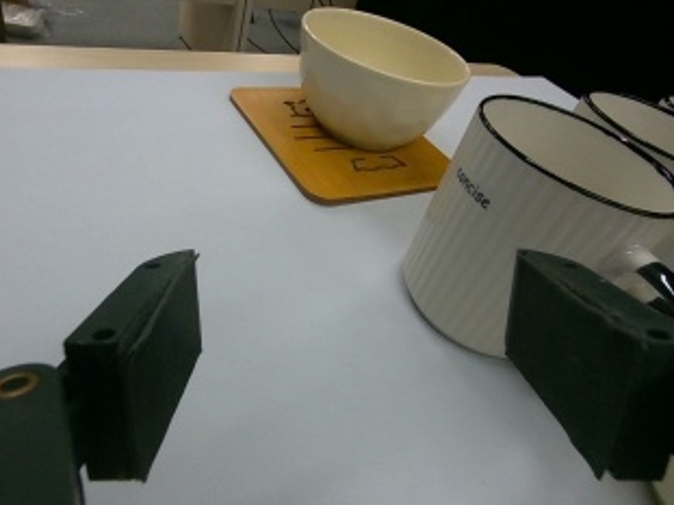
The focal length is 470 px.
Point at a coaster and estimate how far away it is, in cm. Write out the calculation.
Position in the image: (341, 174)
Edge pixels: (252, 124), (424, 190)
Apparent size = √((424 - 252)² + (190 - 124)²) = 184 px
Physical size ≈ 12.5 cm
Depth = focal length · physical size / apparent size = 470 · 12.5 / 184 = 31.9 cm
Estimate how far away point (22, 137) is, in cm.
25.3
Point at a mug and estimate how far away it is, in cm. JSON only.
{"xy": [551, 187], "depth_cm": 16.3}
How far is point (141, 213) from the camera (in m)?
0.234
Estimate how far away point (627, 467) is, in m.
0.070
